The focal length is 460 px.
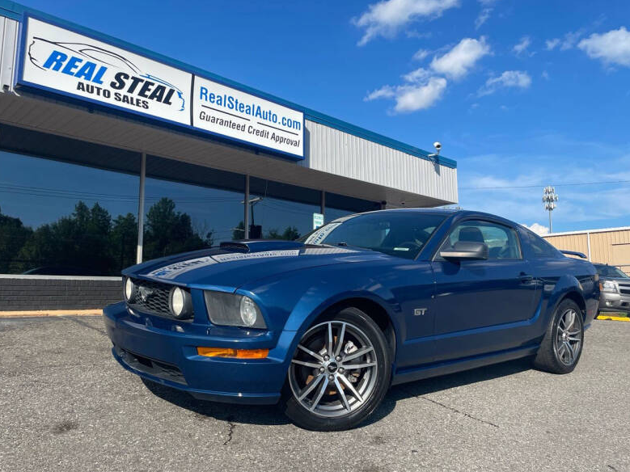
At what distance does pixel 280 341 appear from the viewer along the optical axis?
2368 millimetres

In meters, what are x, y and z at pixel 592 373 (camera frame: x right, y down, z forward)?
(2.58, 1.28, 4.29)

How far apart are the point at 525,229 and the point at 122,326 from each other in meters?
3.63

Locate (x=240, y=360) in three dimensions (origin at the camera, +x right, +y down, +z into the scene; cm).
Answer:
(-37, 62, 231)

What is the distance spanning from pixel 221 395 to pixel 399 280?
1.27 metres

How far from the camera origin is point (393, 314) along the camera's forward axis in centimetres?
281

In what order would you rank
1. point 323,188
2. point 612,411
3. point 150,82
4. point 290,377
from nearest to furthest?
point 290,377, point 612,411, point 150,82, point 323,188

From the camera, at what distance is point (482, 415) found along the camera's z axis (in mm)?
2940

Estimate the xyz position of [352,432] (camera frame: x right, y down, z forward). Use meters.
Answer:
(0.21, 1.09, 2.56)

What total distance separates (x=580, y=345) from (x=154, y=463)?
397 centimetres

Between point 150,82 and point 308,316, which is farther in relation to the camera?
point 150,82

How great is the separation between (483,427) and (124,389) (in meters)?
2.31

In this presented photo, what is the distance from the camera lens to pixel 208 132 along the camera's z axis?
8.14 metres

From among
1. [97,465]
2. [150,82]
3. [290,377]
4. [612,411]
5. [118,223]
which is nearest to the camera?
[97,465]

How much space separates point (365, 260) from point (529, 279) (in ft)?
5.69

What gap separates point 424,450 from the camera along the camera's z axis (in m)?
2.37

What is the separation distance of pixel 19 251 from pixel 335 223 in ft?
20.7

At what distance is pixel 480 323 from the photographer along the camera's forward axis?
11.0 feet

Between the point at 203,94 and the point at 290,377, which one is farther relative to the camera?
the point at 203,94

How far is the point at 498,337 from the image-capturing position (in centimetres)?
349

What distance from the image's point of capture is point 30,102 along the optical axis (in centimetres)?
663

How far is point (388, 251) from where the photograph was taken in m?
3.33

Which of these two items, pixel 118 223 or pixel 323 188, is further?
pixel 323 188
